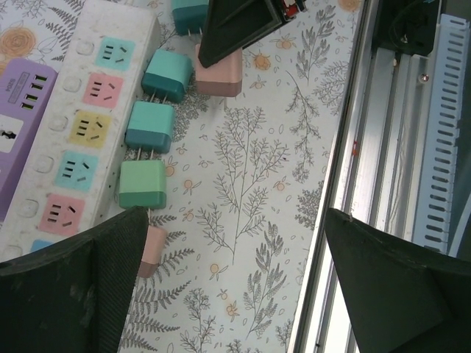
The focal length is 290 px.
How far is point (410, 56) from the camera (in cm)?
34.6
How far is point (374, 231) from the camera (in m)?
0.105
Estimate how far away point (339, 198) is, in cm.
30.6
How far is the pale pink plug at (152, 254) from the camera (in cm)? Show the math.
Actual size: about 4.5 cm
Endpoints: (147, 277), (158, 227)
Size in pixels = sqrt((158 - 147)^2 + (277 - 227)^2) = 51 px
Distance = focal length * actual size / size in pixels = 290 * 4.5 / 51 = 25.6 cm
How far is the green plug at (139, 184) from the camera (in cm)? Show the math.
Actual size: about 4.3 cm
Endpoints: (119, 184), (165, 184)
Size in pixels = 165 - 119 = 46 px
Distance = focal length * actual size / size in pixels = 290 * 4.3 / 46 = 27.1 cm
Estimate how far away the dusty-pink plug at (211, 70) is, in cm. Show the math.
Actual size: about 4.2 cm
Endpoints: (195, 70), (241, 70)
Size in pixels = 241 - 195 = 46 px
Distance = focal length * actual size / size in pixels = 290 * 4.2 / 46 = 26.5 cm
